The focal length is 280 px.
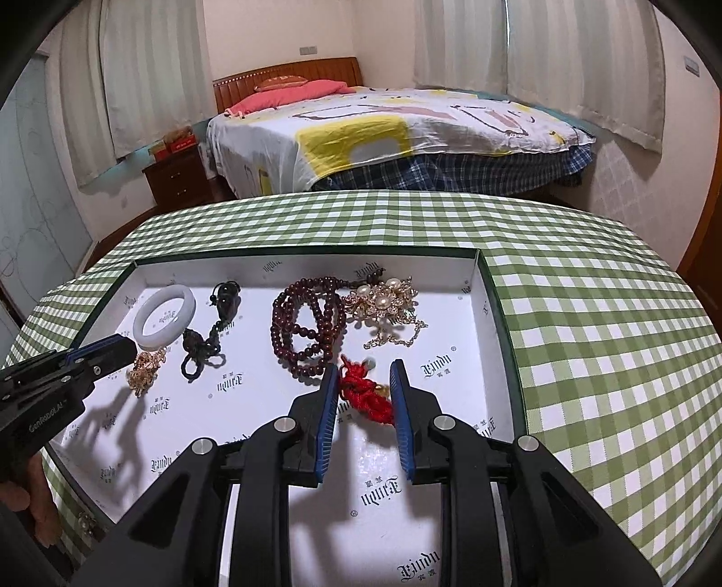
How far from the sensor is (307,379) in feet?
0.50

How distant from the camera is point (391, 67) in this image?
5.624ft

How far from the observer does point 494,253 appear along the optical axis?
230mm

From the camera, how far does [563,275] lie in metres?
0.20

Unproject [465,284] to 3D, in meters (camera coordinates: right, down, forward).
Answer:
(0.070, -0.013, 0.185)

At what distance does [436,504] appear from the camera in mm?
98

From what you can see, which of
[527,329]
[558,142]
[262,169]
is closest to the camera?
[527,329]

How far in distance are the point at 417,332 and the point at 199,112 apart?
2411mm

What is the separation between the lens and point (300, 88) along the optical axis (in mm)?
1546

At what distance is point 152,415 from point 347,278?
0.562 ft

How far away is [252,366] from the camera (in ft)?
0.53

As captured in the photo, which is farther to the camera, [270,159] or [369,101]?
[369,101]

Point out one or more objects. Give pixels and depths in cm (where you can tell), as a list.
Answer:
- pearl brooch (386, 300): 17.2 cm
- checked tablecloth (587, 316): 16.4 cm
- red cord charm (363, 395)
- white-lined tray (492, 289): 14.5 cm
- red bead bracelet (307, 328)

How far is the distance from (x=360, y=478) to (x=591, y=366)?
0.525ft

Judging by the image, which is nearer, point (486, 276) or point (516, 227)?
point (486, 276)

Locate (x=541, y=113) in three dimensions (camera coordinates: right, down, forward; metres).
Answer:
(0.848, -0.909, 0.892)

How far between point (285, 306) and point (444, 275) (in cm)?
11.0

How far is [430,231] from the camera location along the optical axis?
278 mm
